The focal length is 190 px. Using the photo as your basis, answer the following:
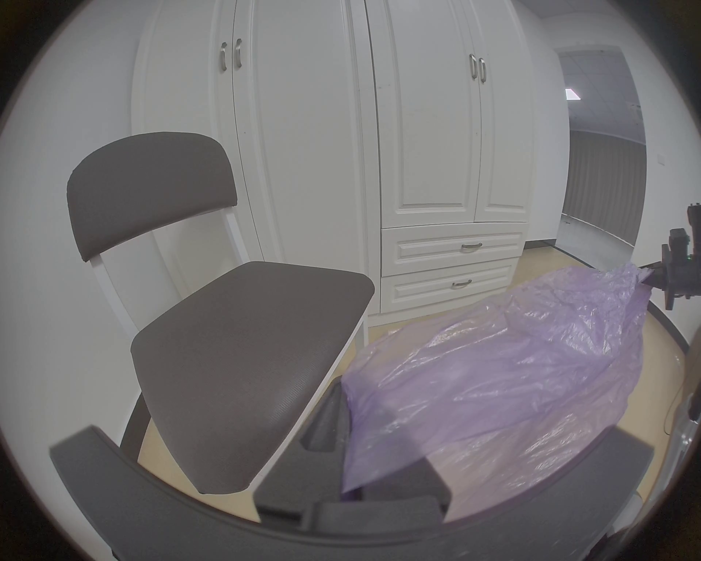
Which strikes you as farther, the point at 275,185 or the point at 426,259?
the point at 426,259

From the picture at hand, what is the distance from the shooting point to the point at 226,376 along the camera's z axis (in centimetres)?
17.7

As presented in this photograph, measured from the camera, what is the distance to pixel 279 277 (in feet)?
1.255

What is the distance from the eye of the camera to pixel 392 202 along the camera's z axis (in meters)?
0.573

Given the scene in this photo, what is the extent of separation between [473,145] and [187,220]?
3.288 ft

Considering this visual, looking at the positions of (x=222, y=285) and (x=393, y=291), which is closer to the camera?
(x=222, y=285)

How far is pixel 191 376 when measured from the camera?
0.565ft

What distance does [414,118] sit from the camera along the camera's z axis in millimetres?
447

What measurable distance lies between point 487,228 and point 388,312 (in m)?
0.559

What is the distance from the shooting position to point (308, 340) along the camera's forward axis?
225 millimetres

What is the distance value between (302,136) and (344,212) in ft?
0.837

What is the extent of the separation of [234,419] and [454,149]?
0.822 meters

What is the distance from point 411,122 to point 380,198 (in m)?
0.262

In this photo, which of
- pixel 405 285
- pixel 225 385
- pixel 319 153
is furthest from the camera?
pixel 405 285

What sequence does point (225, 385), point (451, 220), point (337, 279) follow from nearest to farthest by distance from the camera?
point (225, 385) → point (337, 279) → point (451, 220)

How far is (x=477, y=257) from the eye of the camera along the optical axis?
28.93 inches

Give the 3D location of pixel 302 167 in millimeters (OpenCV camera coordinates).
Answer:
(-134, -325, 480)

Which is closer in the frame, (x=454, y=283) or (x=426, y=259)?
(x=426, y=259)

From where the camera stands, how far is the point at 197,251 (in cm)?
53.1

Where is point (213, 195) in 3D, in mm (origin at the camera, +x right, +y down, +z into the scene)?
(-322, -201, 362)

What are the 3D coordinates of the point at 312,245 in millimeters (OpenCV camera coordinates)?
(-123, -116, 603)

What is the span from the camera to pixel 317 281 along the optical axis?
353 millimetres

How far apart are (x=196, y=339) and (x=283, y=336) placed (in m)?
0.144
